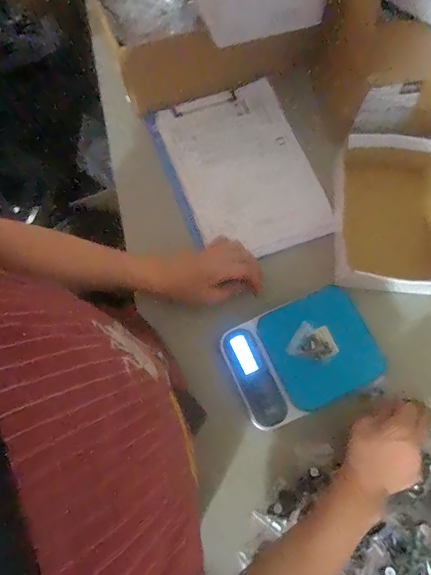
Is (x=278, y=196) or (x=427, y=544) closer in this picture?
(x=427, y=544)

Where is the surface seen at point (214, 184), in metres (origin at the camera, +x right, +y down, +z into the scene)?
(-0.001, -0.165, 0.586)

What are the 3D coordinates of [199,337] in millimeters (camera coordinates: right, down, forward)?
(-23, 70, 513)

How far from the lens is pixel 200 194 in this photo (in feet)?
1.89

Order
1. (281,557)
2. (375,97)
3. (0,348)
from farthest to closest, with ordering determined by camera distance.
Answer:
(375,97), (281,557), (0,348)

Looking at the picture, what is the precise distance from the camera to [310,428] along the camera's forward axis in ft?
1.66

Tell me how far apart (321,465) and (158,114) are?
0.58 m

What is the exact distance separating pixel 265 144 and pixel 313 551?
1.846ft

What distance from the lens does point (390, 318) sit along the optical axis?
56.7 cm

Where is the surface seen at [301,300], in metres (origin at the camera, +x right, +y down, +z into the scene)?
(0.122, 0.018, 0.518)

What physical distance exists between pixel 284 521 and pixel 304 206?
443mm

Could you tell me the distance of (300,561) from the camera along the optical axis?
365 millimetres

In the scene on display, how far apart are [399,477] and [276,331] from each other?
8.68 inches

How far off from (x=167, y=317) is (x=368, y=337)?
27.2 centimetres

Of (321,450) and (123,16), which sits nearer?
(321,450)

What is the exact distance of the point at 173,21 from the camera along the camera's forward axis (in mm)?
582

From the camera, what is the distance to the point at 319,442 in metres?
0.49

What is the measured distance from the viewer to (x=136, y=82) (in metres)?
0.55

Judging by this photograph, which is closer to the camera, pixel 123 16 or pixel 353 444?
pixel 353 444

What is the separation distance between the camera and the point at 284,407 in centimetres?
49.2

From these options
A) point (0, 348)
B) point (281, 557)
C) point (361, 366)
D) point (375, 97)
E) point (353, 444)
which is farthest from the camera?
point (375, 97)

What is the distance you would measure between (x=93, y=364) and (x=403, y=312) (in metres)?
0.49

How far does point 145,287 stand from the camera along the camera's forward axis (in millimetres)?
486
